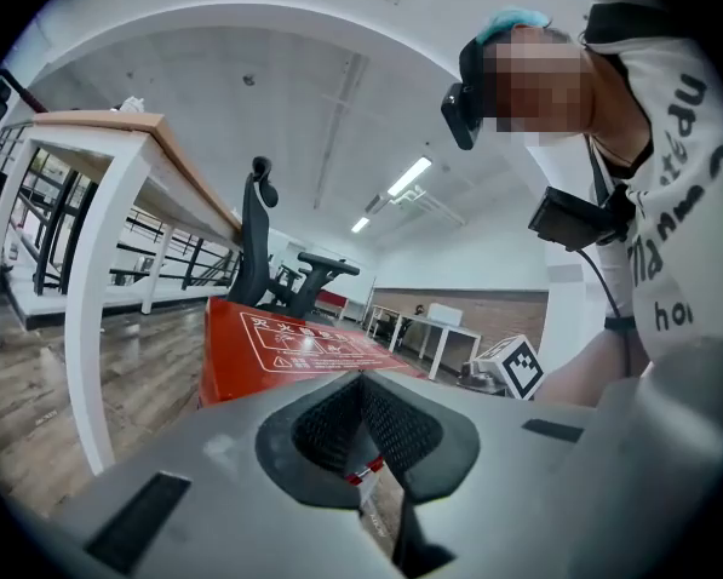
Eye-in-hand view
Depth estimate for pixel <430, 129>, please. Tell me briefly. The image puts pixel <430, 129> at a depth of 6.9 feet.
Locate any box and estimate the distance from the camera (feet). <294, 343>, 0.7 feet
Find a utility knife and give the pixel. I don't see a utility knife.
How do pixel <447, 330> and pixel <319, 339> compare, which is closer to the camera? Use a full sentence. Between pixel <447, 330> and pixel <319, 339>, the one that comes first in depth is pixel <319, 339>.
